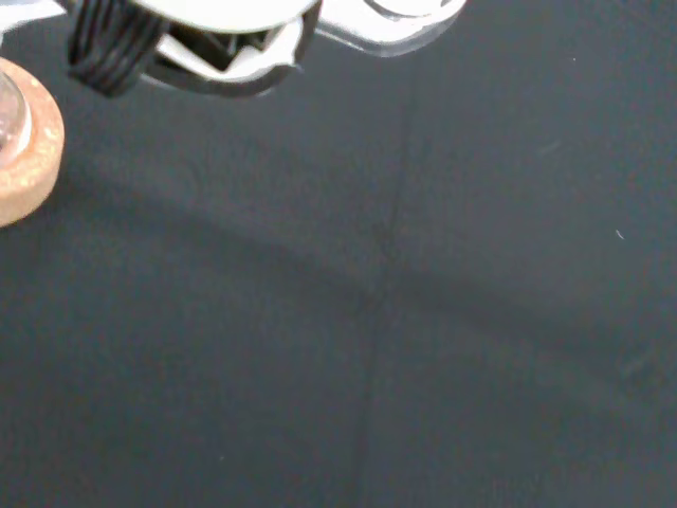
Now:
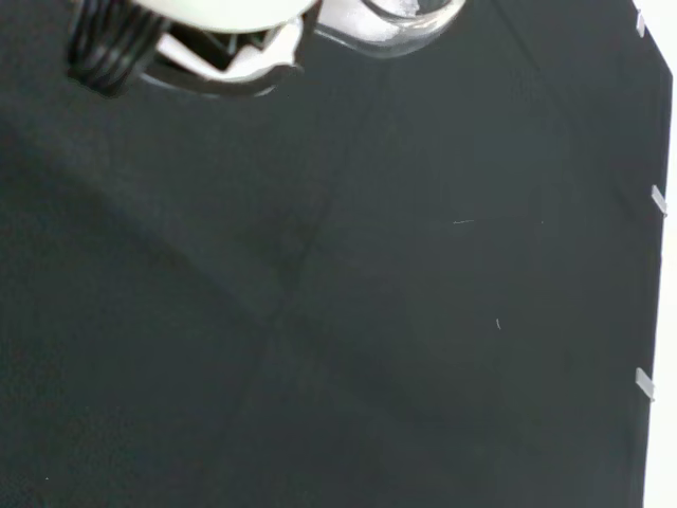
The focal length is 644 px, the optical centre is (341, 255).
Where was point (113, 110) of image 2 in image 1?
[187, 142]
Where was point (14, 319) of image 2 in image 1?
[157, 331]
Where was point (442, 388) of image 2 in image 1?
[577, 310]
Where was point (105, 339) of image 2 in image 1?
[237, 331]
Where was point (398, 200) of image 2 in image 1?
[471, 146]
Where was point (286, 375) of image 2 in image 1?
[410, 329]
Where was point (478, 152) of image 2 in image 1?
[542, 78]
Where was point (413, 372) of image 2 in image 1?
[539, 300]
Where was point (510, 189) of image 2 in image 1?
[589, 103]
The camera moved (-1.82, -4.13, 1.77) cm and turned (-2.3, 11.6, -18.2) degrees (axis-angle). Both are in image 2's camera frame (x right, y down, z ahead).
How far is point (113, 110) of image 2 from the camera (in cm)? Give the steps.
Same point in image 1: (187, 142)
Lens distortion: small
Corrected for the turn = (187, 142) rotated by (2.3, -11.6, 18.2) degrees = (92, 40)
Disparity in y = 40 − 110 = -70 px
Pixels from centre = 40 − 255 = -215 px
Depth = (focal length × move down − pixels from centre × move ahead) ÷ disparity = (644 × (-4.13) − (-215) × 1.77) ÷ (-70) = (-2659.72 − (-380.55)) ÷ (-70) = -2279.17 ÷ (-70) = 32.6 cm
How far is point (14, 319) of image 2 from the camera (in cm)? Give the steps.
Same point in image 1: (157, 331)
Lens distortion: small
Corrected for the turn = (157, 331) rotated by (2.3, -11.6, 18.2) degrees = (-4, 223)
Disparity in y = 223 − 319 = -96 px
Pixels from centre = 223 − 255 = -32 px
Depth = (focal length × move down − pixels from centre × move ahead) ÷ disparity = (644 × (-4.13) − (-32) × 1.77) ÷ (-96) = (-2659.72 − (-56.64)) ÷ (-96) = -2603.08 ÷ (-96) = 27.1 cm
